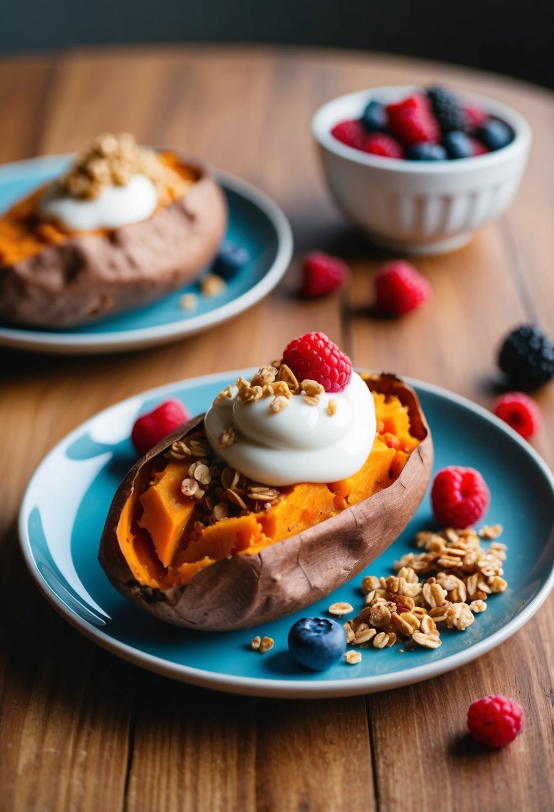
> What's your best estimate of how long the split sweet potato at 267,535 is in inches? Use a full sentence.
At full length, the split sweet potato at 267,535 measures close to 4.8 inches.
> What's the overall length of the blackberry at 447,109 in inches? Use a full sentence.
Along its longest axis, the blackberry at 447,109 measures 1.1 inches.
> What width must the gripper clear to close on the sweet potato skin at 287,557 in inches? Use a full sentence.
Measured across, the sweet potato skin at 287,557 comes to 3.0 inches.
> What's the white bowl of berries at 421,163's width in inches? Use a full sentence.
Edge to edge, the white bowl of berries at 421,163 spans 4.3 inches.
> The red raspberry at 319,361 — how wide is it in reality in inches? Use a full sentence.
From the image, the width of the red raspberry at 319,361 is estimated at 0.7 inches.
